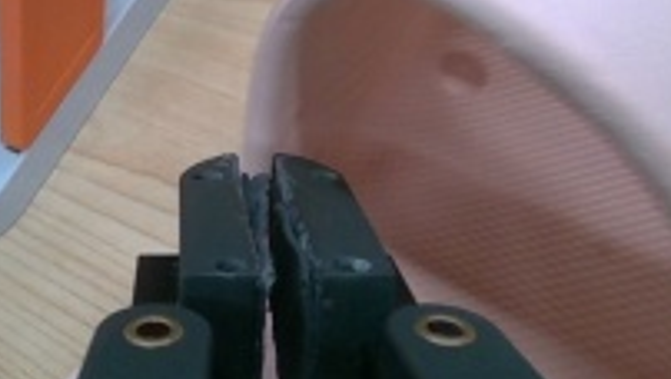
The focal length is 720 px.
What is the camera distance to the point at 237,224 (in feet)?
0.287

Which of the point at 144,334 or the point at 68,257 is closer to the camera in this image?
the point at 144,334

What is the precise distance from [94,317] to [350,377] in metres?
0.099

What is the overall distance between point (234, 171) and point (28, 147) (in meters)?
0.084

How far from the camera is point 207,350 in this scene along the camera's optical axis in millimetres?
68

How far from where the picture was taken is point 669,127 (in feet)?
0.281

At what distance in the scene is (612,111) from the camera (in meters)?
0.085

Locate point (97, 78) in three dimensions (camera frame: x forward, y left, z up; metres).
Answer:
(0.183, 0.063, 0.029)

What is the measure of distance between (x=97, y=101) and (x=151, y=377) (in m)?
0.138

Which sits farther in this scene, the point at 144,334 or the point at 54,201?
the point at 54,201

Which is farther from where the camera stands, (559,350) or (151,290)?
(559,350)

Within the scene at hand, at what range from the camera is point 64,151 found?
0.181 metres

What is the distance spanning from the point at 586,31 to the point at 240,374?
0.055 meters

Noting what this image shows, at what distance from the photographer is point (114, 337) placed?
0.068 m

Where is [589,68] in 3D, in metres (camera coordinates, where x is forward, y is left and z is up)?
(0.086, -0.027, 0.013)

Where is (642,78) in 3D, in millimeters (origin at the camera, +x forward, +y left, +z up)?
(87, -33, 12)

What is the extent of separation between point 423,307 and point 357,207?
0.018 m

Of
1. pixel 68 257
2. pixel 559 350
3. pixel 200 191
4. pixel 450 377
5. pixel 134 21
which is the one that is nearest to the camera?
pixel 450 377

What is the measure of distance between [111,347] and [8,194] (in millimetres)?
116

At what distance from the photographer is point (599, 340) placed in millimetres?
131

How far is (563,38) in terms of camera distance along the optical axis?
8.7 cm

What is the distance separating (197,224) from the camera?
3.42 inches

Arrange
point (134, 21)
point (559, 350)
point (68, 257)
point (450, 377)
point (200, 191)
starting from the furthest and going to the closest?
point (134, 21)
point (68, 257)
point (559, 350)
point (200, 191)
point (450, 377)
